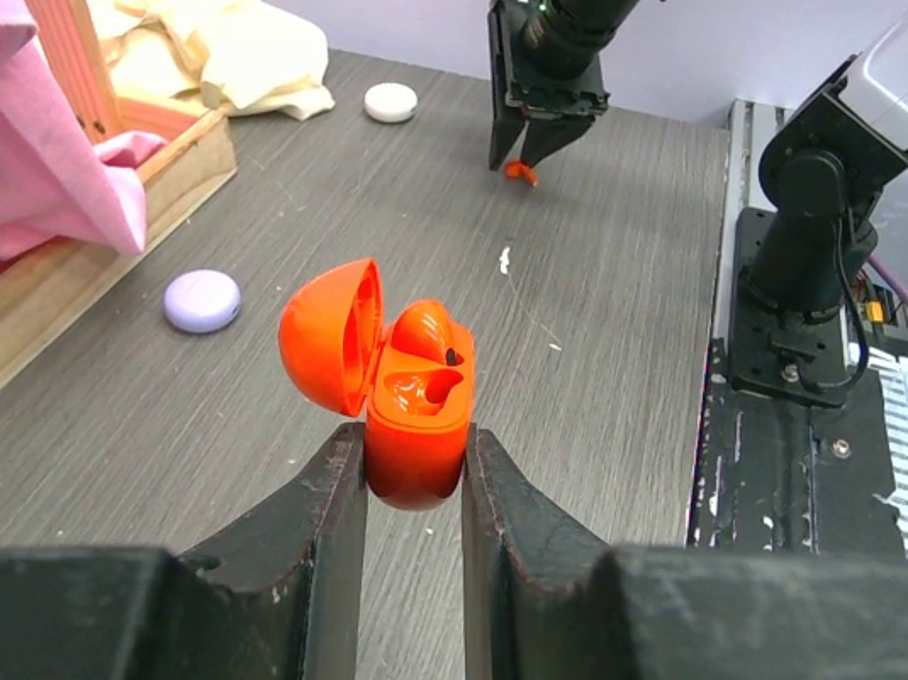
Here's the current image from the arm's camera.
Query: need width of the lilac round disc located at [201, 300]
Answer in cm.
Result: About 4.8 centimetres across.
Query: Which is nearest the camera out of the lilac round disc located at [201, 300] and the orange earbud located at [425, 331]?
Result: It looks like the orange earbud is nearer.
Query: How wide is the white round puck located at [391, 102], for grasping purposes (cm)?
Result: About 4.9 centimetres, judging by the image.
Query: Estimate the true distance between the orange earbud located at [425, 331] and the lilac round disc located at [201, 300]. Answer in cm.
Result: Around 31.6 centimetres.
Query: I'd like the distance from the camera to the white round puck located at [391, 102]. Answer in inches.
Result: The depth is 24.4 inches.
